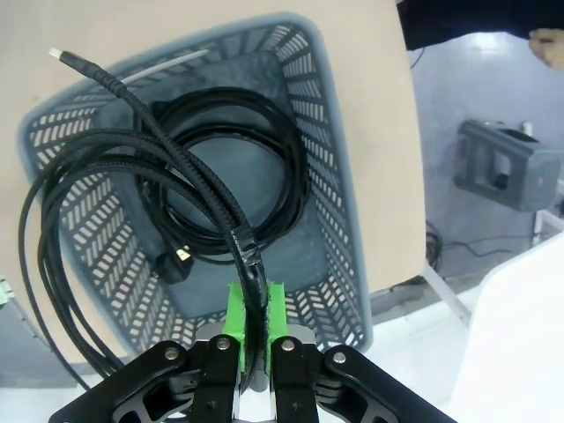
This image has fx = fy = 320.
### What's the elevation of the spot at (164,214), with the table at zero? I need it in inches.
It's 0.9 in up.

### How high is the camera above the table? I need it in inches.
It's 12.9 in up.

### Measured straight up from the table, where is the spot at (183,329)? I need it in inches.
It's 0.9 in up.

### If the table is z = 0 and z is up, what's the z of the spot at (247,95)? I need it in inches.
Its height is 1.0 in.

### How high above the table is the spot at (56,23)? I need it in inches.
It's 0.0 in up.

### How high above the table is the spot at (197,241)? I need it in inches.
It's 1.1 in up.

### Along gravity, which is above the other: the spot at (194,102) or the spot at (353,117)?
The spot at (194,102) is higher.

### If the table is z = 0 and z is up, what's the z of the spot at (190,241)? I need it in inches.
It's 1.2 in up.

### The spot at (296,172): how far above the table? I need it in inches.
Its height is 0.8 in.

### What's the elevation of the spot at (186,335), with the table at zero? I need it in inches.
It's 1.3 in up.

